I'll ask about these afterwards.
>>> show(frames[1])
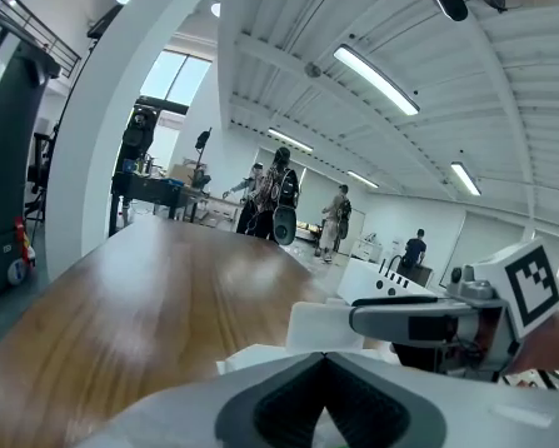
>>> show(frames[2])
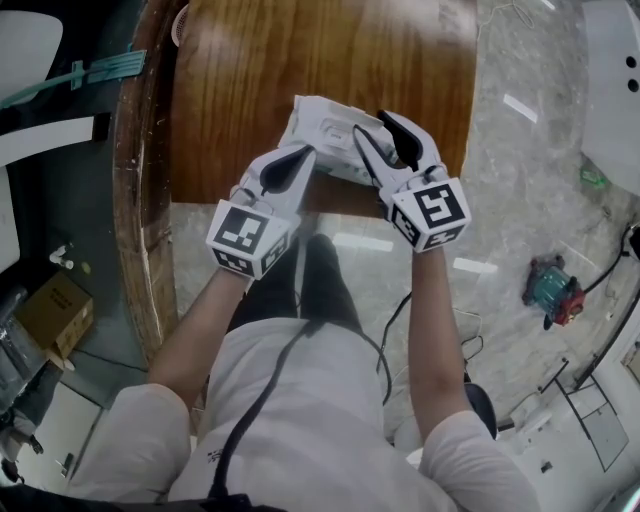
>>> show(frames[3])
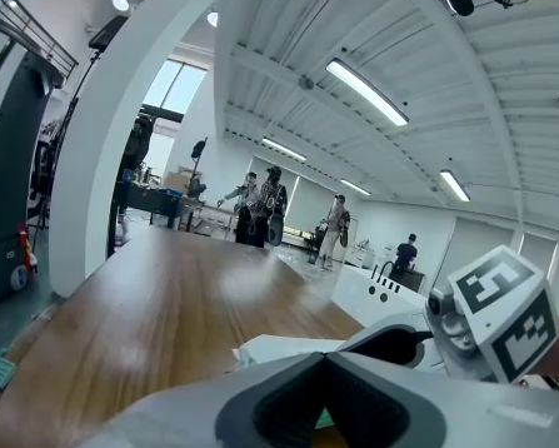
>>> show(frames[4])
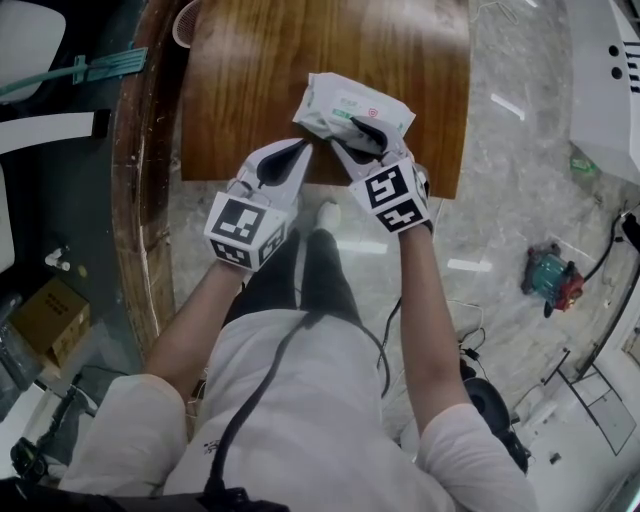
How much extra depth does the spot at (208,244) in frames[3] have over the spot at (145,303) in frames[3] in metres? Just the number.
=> 0.50
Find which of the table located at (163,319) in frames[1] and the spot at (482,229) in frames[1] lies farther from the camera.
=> spot at (482,229) in frames[1]
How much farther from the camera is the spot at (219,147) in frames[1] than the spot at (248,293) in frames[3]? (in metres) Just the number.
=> 5.04
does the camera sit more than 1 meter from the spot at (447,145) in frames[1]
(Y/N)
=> Y.
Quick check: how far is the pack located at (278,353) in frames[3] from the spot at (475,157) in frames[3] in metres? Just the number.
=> 3.61
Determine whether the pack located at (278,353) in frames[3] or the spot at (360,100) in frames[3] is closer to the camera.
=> pack located at (278,353) in frames[3]
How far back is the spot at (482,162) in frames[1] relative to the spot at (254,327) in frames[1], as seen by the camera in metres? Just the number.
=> 1.74
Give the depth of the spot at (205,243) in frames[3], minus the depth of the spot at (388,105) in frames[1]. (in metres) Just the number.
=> -1.50
